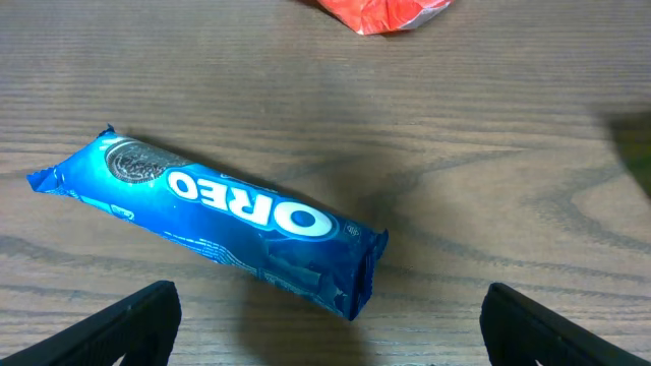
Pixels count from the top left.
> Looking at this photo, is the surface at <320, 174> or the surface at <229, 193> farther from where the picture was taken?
The surface at <320, 174>
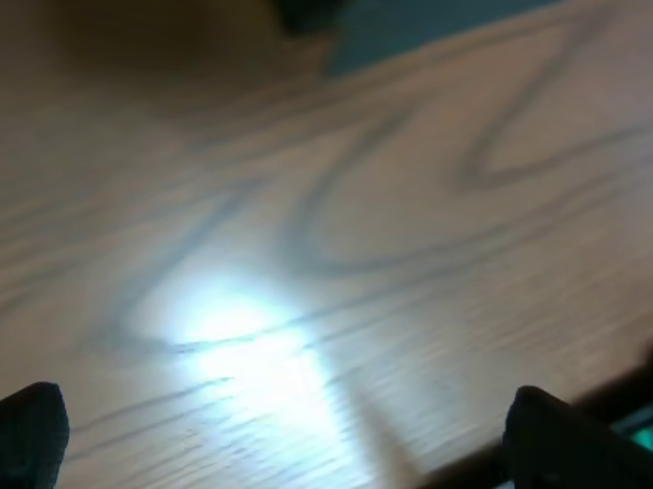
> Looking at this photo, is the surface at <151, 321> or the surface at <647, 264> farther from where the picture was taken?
The surface at <647, 264>
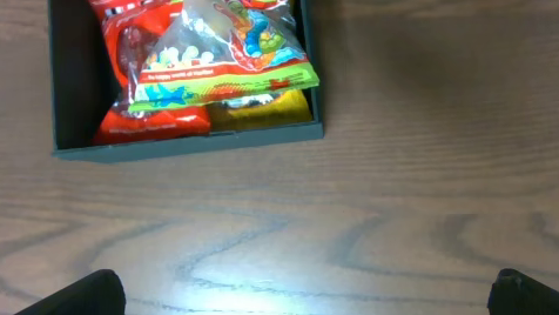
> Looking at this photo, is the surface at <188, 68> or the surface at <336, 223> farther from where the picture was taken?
The surface at <336, 223>
